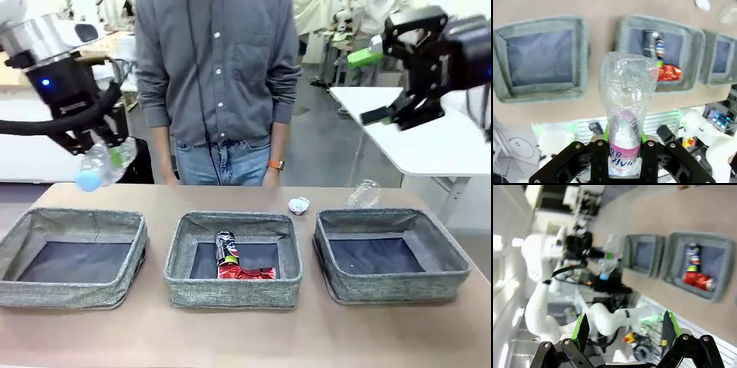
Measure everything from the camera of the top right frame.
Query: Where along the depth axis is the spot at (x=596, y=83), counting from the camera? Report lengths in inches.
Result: roughly 17.3 in
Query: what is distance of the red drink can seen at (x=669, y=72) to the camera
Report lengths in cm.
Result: roughly 43.0 cm
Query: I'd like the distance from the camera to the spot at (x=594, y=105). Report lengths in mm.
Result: roughly 473 mm
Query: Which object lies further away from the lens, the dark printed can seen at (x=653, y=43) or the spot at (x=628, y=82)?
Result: the dark printed can seen at (x=653, y=43)
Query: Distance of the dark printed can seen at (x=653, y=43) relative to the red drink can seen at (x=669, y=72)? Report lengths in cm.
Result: roughly 11.5 cm
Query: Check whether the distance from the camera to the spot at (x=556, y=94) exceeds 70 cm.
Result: no
